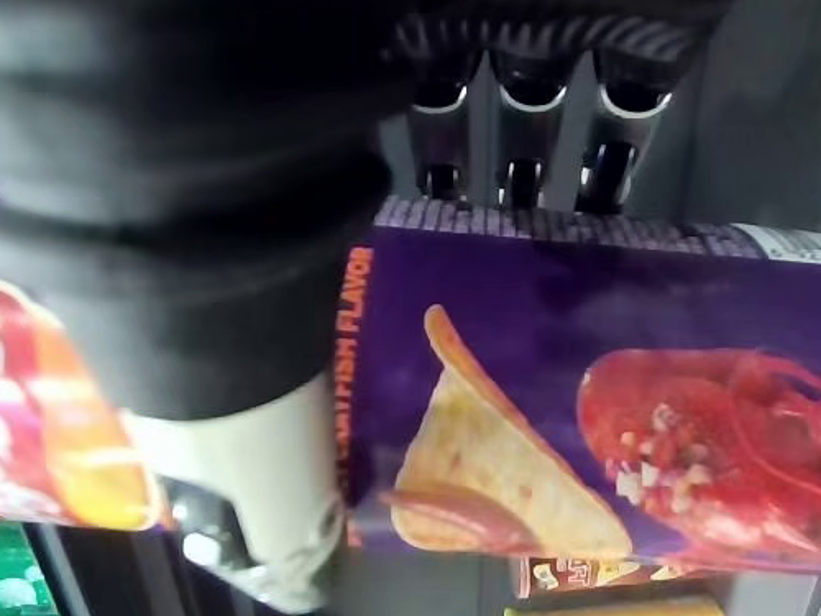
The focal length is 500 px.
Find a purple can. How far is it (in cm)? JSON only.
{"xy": [698, 395], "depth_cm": 9.0}
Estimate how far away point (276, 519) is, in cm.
7.4
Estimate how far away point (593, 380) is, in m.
0.09
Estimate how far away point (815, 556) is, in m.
0.09
